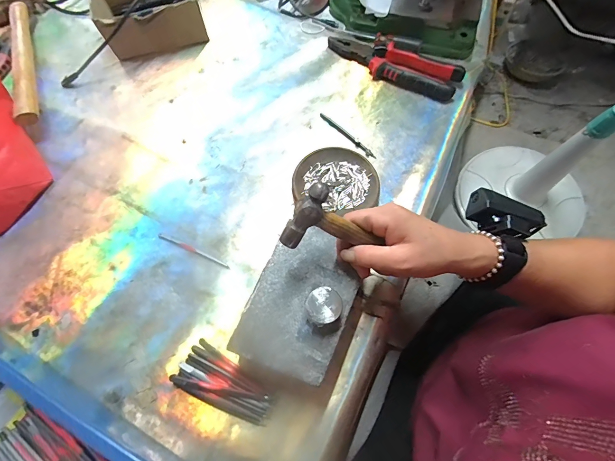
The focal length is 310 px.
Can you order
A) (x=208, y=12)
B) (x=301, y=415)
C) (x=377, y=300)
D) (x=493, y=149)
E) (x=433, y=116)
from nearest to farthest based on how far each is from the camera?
1. (x=301, y=415)
2. (x=377, y=300)
3. (x=433, y=116)
4. (x=208, y=12)
5. (x=493, y=149)

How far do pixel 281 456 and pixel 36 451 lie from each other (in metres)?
0.244

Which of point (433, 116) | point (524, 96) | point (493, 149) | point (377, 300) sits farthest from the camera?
point (524, 96)

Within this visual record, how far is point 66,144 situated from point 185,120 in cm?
17.7

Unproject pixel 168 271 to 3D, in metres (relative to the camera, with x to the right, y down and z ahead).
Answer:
(-0.174, 0.052, 0.392)

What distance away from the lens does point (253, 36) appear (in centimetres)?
54.2

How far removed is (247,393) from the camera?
337 mm

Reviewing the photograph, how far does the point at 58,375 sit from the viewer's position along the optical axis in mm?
351

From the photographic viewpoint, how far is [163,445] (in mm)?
326

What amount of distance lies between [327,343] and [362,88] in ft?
1.269

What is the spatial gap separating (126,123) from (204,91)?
0.419 ft

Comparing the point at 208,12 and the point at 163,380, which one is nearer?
the point at 163,380

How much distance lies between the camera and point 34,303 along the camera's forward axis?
37.8cm

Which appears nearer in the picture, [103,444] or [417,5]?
[103,444]

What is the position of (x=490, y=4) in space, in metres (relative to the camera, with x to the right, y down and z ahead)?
(0.357, -0.439, 0.609)

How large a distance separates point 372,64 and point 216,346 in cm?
46.3

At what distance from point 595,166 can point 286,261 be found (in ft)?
4.009

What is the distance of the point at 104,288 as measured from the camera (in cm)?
38.3

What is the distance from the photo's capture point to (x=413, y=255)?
278mm

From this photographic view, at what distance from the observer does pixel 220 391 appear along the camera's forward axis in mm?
336

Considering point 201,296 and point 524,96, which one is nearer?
point 201,296

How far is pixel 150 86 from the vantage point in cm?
50.4

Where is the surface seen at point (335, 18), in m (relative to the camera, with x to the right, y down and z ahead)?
(0.052, -0.388, 0.573)
